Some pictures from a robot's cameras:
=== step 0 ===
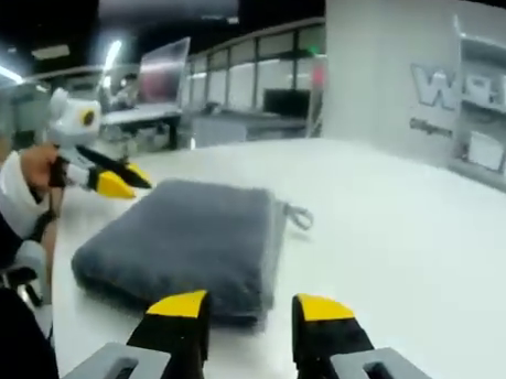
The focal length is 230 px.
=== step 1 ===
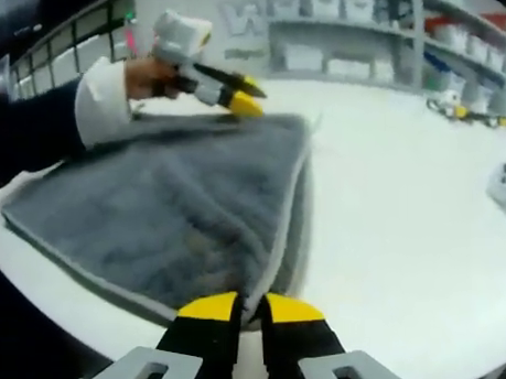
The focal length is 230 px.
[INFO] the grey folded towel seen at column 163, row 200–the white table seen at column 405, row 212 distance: 22 centimeters
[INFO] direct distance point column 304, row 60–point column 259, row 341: 250 centimeters
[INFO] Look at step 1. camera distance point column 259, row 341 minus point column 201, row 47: -17 centimeters
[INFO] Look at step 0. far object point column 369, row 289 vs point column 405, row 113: point column 405, row 113
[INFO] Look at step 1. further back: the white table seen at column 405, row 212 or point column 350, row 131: point column 350, row 131
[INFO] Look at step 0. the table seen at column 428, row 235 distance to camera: 29 centimeters
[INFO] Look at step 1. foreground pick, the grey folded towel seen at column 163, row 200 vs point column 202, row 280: point column 202, row 280
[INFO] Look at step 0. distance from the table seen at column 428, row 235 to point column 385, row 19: 320 centimeters
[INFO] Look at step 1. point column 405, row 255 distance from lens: 14 centimeters
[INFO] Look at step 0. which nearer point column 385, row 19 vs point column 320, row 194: point column 320, row 194
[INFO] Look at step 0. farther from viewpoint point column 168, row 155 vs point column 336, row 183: point column 168, row 155
